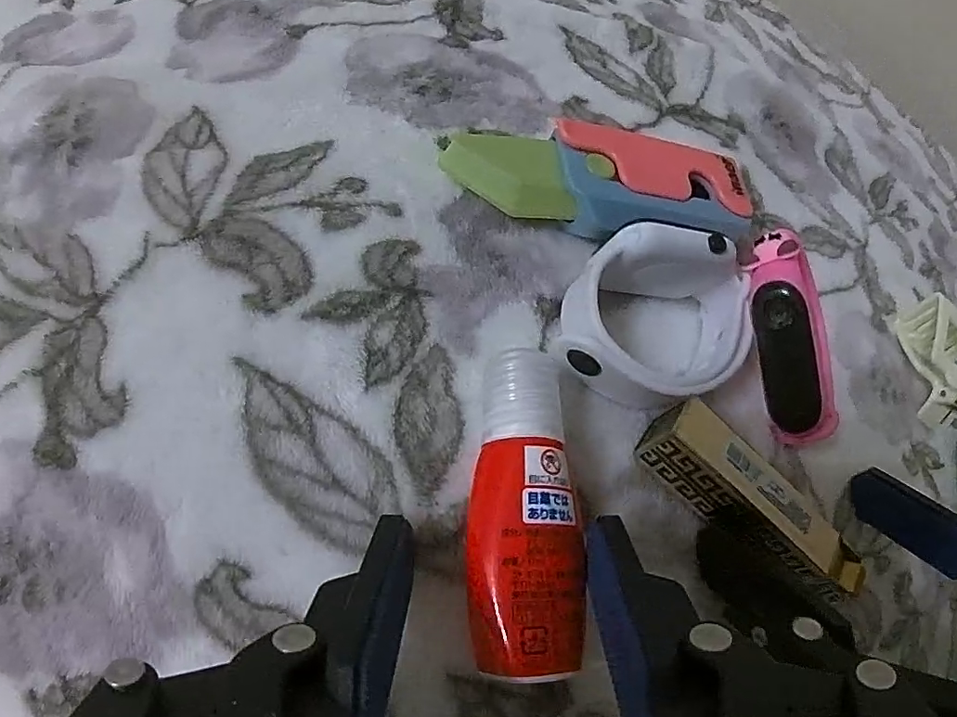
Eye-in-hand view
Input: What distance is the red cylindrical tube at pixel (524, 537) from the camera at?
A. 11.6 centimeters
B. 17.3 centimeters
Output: A
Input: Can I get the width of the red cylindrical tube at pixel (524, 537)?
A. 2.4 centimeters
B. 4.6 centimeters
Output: A
